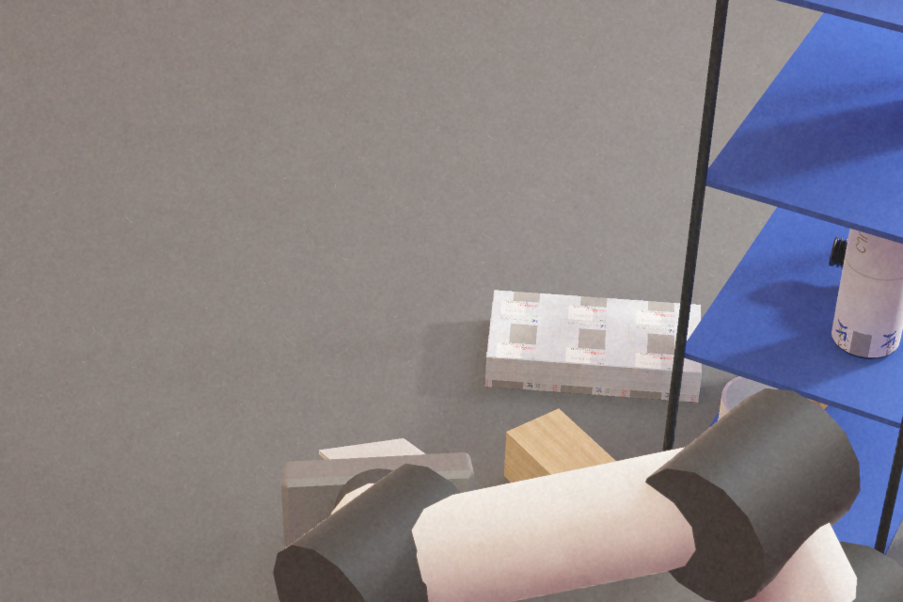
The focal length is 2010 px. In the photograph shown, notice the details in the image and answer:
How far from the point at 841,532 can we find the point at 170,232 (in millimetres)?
719

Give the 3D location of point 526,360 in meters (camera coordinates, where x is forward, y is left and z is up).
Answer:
(1.768, -0.066, -0.052)

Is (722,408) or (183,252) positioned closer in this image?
(722,408)

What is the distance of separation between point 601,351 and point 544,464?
0.175 metres

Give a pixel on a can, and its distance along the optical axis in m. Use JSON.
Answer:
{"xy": [870, 297], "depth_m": 1.528}

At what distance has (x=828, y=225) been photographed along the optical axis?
1.710 meters

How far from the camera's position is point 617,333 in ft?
5.904

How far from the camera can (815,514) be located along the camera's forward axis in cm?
126.3

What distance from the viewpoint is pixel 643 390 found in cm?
177.8

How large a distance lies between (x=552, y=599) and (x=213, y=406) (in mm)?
365

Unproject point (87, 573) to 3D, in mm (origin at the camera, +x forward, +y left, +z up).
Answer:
(1598, 289, -216)

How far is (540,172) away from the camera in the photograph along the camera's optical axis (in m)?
2.062

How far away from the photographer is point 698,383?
1.767m

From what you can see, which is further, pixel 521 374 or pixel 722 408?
pixel 521 374

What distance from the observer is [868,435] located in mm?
1744

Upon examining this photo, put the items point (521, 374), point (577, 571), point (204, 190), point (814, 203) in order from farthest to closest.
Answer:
point (204, 190)
point (521, 374)
point (814, 203)
point (577, 571)

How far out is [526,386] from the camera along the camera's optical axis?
1786 millimetres

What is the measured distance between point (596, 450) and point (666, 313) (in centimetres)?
21.6
